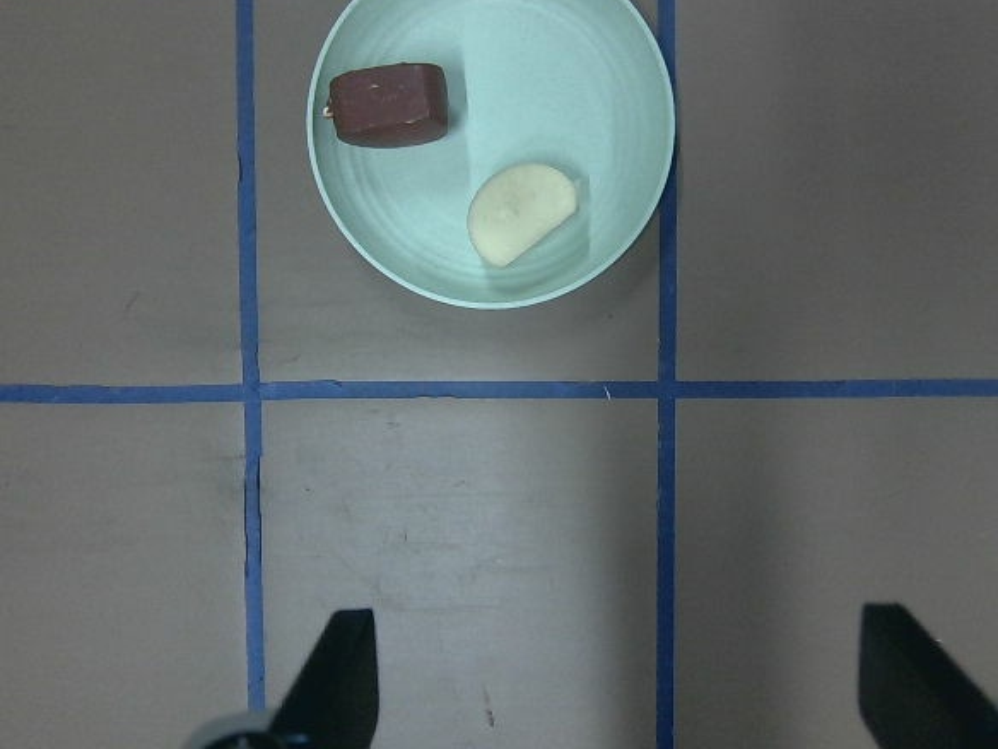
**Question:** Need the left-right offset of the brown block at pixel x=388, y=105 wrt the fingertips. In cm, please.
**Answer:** left by 9.1

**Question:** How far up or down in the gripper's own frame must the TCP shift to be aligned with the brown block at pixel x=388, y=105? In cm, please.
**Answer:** up by 14.7

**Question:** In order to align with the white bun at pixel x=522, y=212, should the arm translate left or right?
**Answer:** left

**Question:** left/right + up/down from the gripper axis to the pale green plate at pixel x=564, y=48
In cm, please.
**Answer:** left by 0.6, up by 18.4

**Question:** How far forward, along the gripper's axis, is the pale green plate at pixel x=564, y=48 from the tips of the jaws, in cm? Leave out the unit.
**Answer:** 27.6

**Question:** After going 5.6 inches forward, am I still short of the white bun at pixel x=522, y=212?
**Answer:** Yes

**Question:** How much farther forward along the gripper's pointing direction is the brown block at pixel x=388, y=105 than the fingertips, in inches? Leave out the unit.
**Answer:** 9.2

